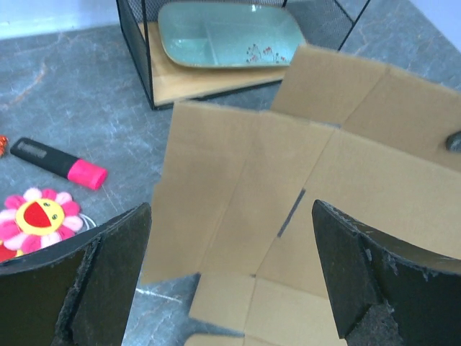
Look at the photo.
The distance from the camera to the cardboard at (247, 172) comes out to 22.6 centimetres.
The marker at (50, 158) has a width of 2.5 centimetres.
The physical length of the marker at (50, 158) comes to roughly 10.7 centimetres.
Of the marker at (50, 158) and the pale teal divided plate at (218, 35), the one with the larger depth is the pale teal divided plate.
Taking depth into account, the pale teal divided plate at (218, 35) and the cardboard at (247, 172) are 29.1 centimetres apart.
